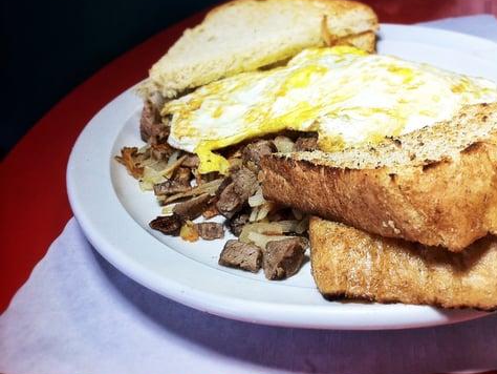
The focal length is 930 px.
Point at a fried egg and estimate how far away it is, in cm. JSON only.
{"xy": [320, 103], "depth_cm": 46.4}
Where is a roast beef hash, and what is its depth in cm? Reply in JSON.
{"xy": [220, 196], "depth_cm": 45.5}
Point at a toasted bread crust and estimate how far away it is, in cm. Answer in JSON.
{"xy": [431, 267], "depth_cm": 36.1}
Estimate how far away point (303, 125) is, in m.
0.452
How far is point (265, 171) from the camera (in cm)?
42.1
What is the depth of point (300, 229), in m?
0.433
